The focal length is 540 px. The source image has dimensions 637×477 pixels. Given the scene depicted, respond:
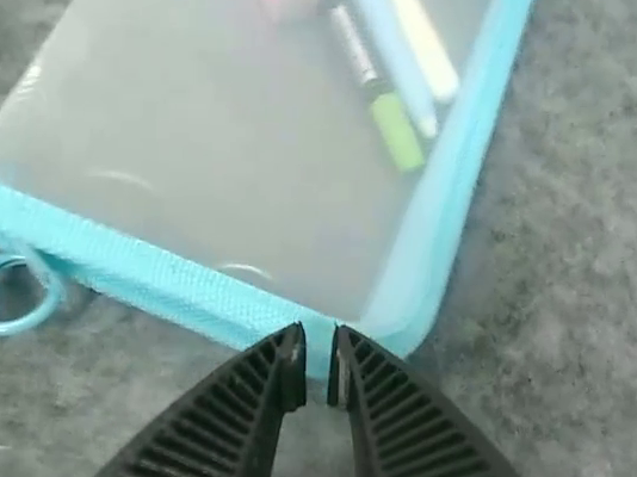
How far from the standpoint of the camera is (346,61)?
0.187m

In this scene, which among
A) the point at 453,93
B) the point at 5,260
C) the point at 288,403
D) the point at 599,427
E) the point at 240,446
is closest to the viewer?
the point at 240,446

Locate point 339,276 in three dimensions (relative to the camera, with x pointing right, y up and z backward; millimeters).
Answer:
(6, -12, -165)

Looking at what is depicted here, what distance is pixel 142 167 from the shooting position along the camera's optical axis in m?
0.163

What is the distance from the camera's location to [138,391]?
145 millimetres

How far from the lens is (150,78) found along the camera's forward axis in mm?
171

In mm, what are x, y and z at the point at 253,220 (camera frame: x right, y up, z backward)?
(-20, 6, -165)

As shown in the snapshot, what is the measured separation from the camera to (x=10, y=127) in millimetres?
159

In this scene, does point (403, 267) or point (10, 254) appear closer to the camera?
point (10, 254)

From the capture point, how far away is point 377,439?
0.093 meters

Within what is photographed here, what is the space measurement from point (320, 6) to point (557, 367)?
0.146m

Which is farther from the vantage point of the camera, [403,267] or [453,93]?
[453,93]

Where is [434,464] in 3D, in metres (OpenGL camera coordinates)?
(0.019, -0.037, -0.086)

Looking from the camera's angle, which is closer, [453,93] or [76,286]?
[76,286]

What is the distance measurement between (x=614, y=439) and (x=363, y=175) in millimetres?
116

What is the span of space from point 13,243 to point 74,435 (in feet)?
0.165

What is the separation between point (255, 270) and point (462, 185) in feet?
0.240

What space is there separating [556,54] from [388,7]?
0.068 metres

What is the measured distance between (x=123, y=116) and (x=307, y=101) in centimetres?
5.6

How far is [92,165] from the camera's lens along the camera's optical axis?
0.160m

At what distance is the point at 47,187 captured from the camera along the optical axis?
156mm

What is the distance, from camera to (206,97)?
0.173m

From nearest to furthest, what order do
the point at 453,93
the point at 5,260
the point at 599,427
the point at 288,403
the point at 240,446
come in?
the point at 240,446, the point at 288,403, the point at 5,260, the point at 599,427, the point at 453,93
